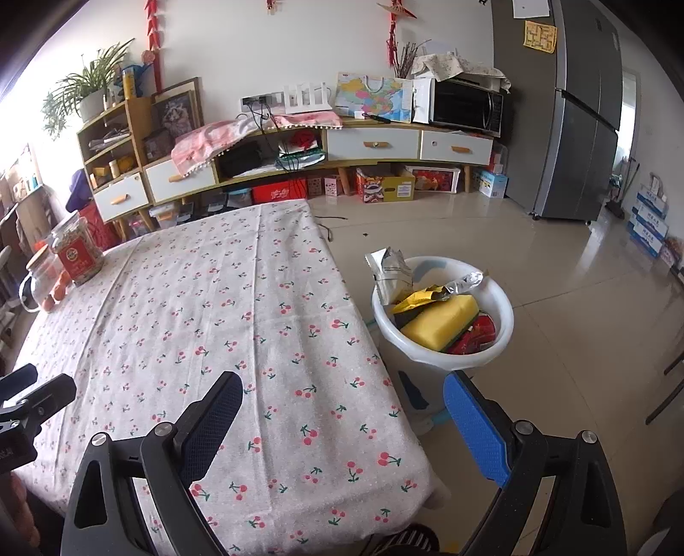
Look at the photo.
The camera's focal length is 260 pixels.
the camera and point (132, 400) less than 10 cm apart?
no
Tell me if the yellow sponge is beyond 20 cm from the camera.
yes
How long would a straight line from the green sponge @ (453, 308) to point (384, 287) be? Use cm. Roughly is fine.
I don't see any green sponge in this image.
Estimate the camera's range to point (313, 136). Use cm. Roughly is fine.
113 cm
